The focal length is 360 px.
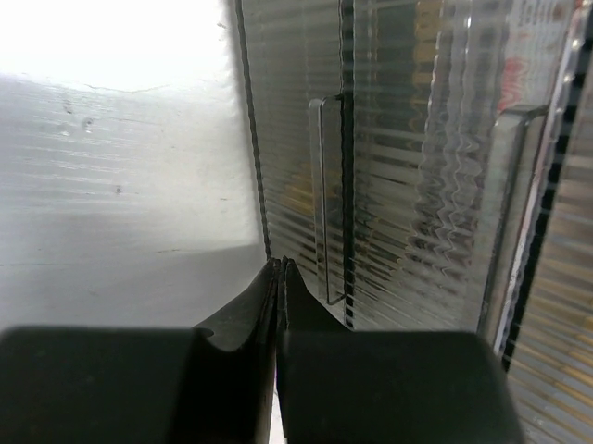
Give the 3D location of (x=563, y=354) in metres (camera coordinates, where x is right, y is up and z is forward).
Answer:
(0.056, -0.027, 0.075)

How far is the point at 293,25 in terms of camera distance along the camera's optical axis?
0.105 meters

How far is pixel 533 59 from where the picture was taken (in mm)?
60

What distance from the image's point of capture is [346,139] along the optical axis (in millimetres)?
102

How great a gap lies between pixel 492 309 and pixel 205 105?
0.373 feet

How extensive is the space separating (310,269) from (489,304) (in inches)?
2.71

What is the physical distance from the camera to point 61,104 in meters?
0.106

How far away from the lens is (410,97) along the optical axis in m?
0.080

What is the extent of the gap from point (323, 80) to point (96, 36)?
0.227ft

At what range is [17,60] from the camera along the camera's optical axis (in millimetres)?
97

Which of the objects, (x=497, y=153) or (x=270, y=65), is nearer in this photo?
(x=497, y=153)

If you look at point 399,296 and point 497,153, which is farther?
point 399,296

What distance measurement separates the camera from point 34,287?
11.7 cm

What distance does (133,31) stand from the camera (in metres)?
0.112

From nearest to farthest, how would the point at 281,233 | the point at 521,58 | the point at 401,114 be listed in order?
1. the point at 521,58
2. the point at 401,114
3. the point at 281,233

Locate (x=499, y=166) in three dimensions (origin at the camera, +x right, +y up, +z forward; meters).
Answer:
(0.039, 0.012, 0.069)

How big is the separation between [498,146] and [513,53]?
16 mm
